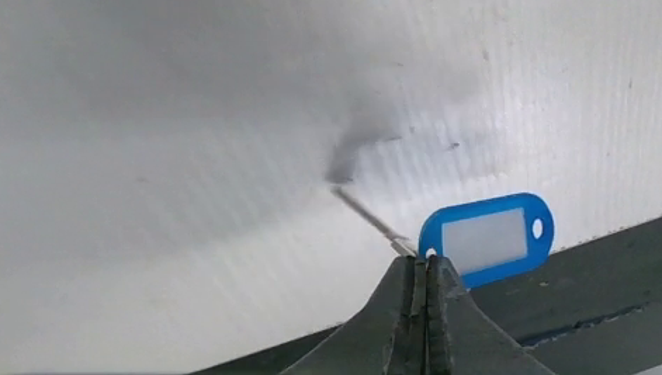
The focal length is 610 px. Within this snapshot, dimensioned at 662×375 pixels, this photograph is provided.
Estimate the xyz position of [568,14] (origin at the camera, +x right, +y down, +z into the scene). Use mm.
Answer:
(68, -50, 168)

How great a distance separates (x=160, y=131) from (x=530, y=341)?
189mm

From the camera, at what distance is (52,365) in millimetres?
230

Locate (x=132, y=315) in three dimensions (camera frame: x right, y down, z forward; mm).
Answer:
(-66, 43, 220)

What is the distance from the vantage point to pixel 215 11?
156 millimetres

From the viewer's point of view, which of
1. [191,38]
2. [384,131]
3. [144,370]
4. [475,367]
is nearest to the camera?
[475,367]

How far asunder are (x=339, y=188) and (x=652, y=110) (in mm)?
110

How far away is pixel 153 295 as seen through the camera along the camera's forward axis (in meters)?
0.215

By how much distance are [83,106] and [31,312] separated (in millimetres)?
81

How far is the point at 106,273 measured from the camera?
0.206 meters

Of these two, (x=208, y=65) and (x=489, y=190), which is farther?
(x=489, y=190)

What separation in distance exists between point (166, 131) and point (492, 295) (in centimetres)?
14.3

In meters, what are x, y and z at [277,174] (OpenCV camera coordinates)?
(-0.015, -0.004, 0.191)

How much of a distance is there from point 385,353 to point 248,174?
11.2cm

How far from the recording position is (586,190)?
215 millimetres

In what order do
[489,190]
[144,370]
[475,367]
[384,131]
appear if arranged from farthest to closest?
[144,370], [489,190], [384,131], [475,367]

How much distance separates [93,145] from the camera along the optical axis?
0.175 metres

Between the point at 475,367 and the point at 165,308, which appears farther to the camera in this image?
the point at 165,308

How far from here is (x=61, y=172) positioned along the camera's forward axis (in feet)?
0.590

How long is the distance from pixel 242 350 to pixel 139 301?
0.150ft

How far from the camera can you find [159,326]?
226 mm

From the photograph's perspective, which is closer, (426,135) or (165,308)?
(426,135)

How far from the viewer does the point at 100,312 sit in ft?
0.711
